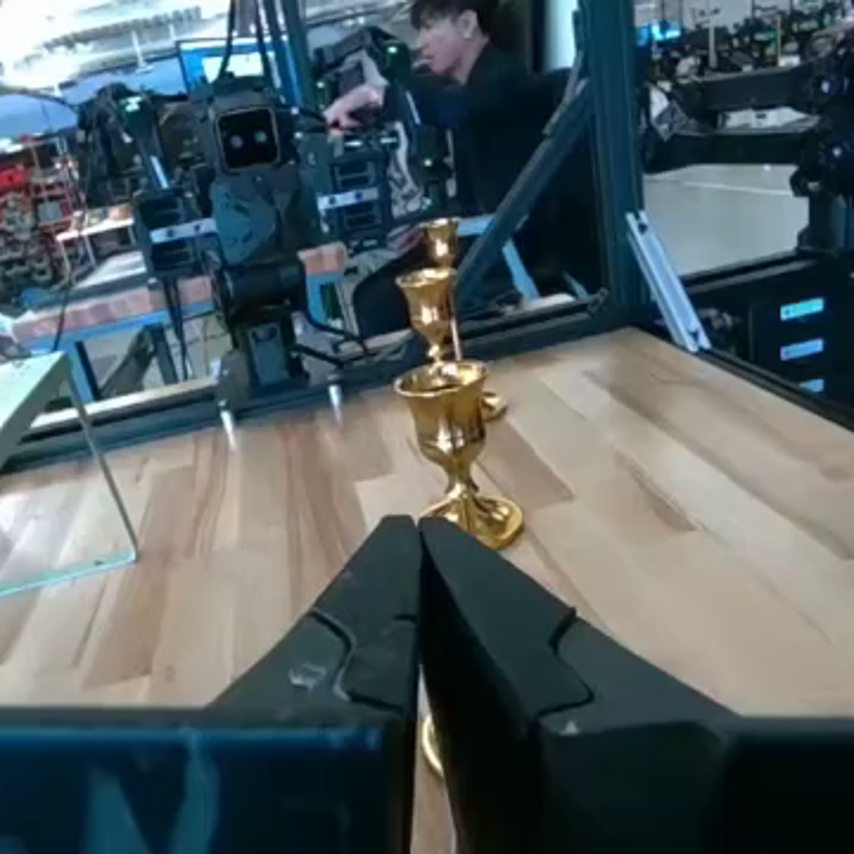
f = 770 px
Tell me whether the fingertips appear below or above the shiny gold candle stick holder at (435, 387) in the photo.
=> below
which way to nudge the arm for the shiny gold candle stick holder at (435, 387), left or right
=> right
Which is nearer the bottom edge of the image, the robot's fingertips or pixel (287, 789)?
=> pixel (287, 789)
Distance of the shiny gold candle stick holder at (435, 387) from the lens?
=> about 10.7 inches
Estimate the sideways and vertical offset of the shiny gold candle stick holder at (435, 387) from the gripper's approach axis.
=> right 0.8 inches, then down 0.9 inches
